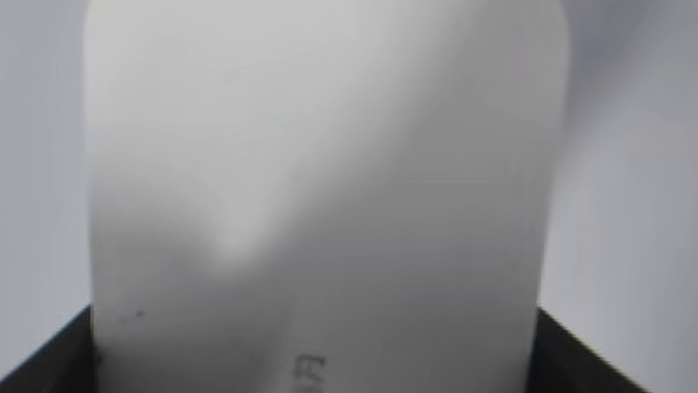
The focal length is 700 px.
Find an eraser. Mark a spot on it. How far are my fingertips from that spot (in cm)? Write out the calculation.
Where the fingertips would meet: at (304, 340), depth ≈ 12.1 cm
Eraser: at (323, 234), depth ≈ 9.8 cm
Ahead = object depth - fingertip depth = 9.8 - 12.1 = -2.3 cm
Right of the fingertips ≈ 0.3 cm
Down from the fingertips ≈ -2.0 cm
Straight-line distance = √(ahead² + right² + down²) = √((-2.3)² + 0.3² + (-2.0)²) = 3.1 cm
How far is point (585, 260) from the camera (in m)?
0.228
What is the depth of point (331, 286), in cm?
10.0
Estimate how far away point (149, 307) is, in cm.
10.1
